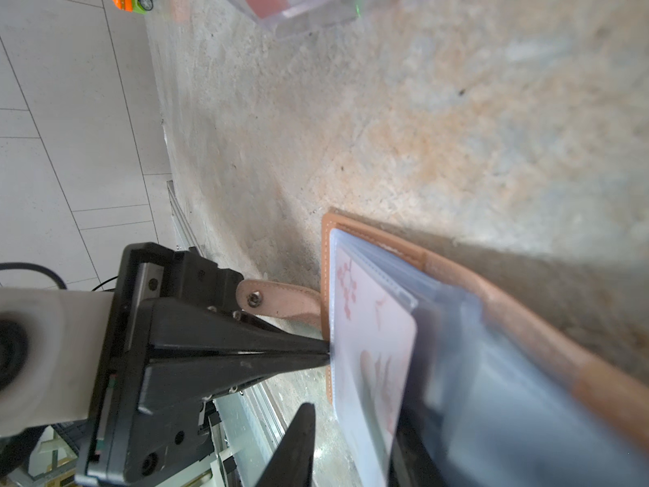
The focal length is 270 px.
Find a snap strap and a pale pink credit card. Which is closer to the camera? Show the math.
Snap strap: pixel (264, 302), depth ≈ 16.2 cm
Pale pink credit card: pixel (373, 337), depth ≈ 8.9 cm
Comparison: 8.9 < 16.2
Closer: pale pink credit card
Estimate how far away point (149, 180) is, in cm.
56.4
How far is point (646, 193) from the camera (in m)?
0.05
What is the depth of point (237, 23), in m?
0.16
